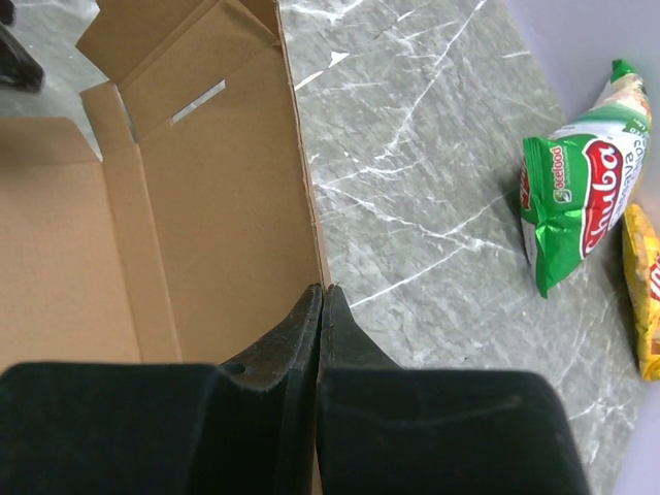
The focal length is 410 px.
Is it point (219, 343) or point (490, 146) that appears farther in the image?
point (490, 146)

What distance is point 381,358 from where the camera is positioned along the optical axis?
0.083 metres

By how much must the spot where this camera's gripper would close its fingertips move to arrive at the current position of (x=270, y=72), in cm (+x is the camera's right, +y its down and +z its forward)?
(-2.5, -9.7, 3.4)

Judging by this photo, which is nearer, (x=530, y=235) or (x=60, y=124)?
(x=60, y=124)

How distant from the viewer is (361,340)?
0.093 metres

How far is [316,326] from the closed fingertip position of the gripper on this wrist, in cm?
4.6

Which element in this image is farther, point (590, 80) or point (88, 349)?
point (590, 80)

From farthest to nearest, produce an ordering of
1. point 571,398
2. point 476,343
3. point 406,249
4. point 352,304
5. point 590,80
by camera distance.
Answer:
point 590,80
point 571,398
point 476,343
point 406,249
point 352,304

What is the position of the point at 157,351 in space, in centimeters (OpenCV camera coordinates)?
(-11.3, 6.6, 25.3)

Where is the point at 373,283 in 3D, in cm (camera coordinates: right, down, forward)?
(3.2, 3.3, 35.4)

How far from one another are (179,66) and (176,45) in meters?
0.010

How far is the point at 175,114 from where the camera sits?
0.229 metres

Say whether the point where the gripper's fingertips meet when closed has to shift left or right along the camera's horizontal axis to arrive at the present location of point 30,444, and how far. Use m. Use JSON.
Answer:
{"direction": "left", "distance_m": 0.018}

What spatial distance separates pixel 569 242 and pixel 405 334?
0.667 ft

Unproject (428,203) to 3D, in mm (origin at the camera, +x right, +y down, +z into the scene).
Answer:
(89, -41, 400)

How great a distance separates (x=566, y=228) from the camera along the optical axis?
411mm

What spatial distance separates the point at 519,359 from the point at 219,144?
1.273ft

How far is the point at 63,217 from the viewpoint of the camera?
0.241 metres

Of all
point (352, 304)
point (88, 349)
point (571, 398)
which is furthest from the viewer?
point (571, 398)

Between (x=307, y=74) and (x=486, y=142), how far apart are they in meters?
0.225

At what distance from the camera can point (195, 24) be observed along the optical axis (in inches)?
7.95

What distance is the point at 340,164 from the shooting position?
353mm

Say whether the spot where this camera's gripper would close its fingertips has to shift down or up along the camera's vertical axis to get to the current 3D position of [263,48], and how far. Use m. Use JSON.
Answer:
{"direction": "up", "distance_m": 0.108}

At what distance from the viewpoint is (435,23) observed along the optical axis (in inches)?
17.31

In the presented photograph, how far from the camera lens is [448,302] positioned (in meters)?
0.396

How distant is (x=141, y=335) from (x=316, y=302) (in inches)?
7.03

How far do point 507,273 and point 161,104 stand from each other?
37.8 centimetres
